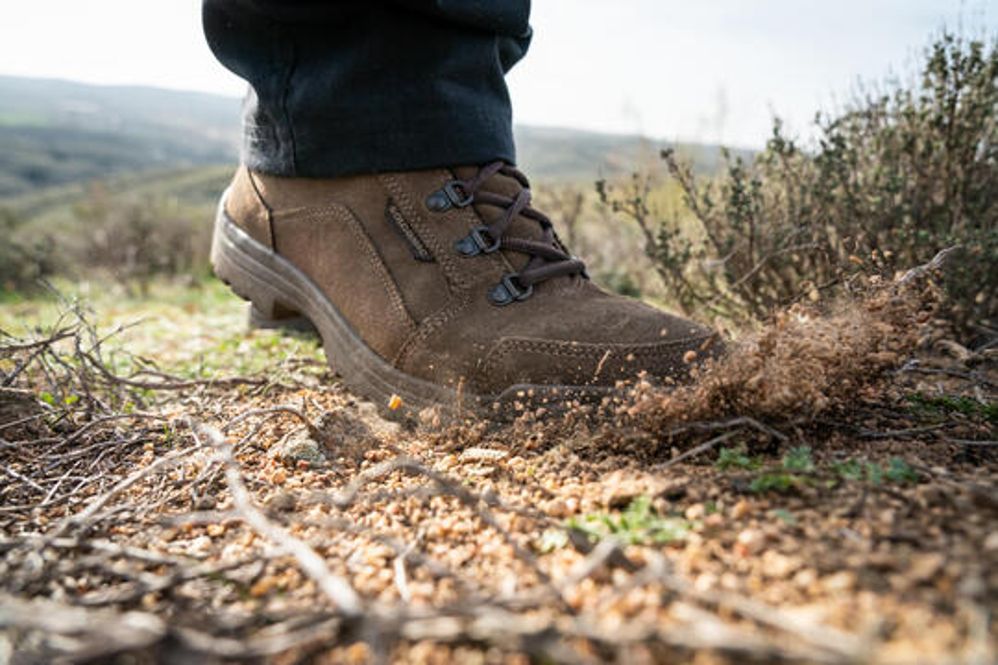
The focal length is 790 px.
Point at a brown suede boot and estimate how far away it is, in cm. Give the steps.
Pixel: (442, 289)
Edges: (217, 222), (716, 351)
Span in the image = √((716 − 217)² + (351 − 222)²) = 515 px
Physical span ≈ 28.5 cm
Depth = focal length × physical span / span in the image = 790 × 28.5 / 515 = 43.7 cm
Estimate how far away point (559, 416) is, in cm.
39.5
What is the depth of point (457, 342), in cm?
41.9
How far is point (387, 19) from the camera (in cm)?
42.7
